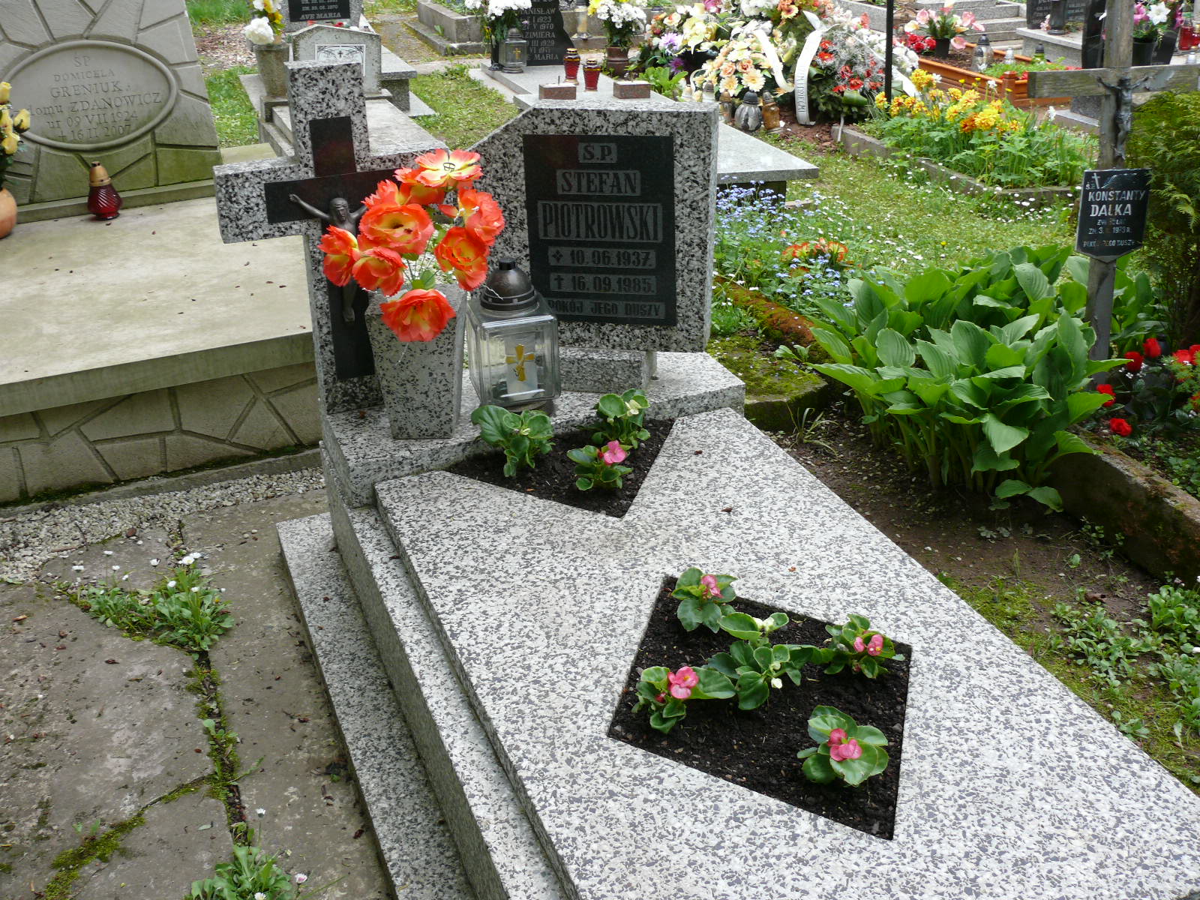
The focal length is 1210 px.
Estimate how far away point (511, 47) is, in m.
7.468
